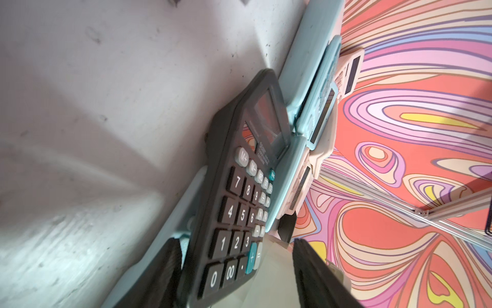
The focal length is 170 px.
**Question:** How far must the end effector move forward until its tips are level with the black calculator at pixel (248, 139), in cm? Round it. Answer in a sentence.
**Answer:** The approach depth from the fingertips to the black calculator at pixel (248, 139) is about 5 cm.

